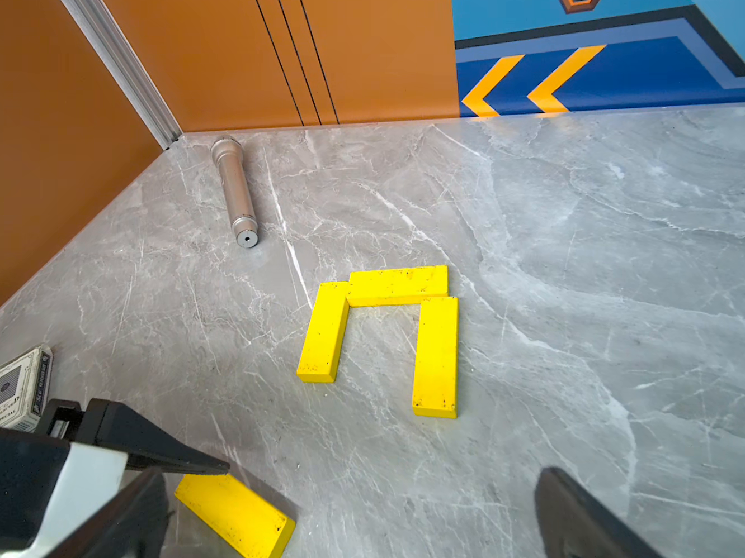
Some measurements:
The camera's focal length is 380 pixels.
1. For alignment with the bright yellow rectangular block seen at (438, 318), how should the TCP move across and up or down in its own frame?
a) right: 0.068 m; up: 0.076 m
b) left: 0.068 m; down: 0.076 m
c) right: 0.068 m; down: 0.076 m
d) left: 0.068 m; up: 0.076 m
c
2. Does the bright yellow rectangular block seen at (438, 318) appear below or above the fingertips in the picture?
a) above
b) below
a
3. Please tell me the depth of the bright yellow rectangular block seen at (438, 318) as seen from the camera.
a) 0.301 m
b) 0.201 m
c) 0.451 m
a
